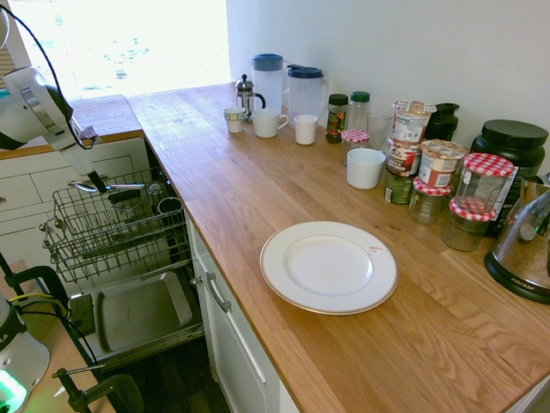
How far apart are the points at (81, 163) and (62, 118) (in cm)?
12.4
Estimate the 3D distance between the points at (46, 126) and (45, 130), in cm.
1.4
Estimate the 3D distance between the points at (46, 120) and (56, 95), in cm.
5.7
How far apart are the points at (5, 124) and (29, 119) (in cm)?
4.3
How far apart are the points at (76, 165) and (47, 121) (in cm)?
12.8
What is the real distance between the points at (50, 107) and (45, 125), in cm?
4.3
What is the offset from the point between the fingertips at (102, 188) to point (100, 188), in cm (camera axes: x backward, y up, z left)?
1.4, 0.2, 0.0
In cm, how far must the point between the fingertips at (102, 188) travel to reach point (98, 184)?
2.5
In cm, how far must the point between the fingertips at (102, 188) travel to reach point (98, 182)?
3.0
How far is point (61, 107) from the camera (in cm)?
72.9
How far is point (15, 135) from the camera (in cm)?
70.1
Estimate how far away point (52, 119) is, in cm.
72.7
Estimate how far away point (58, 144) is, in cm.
79.2
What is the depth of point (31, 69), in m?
0.752
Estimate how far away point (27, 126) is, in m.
0.705
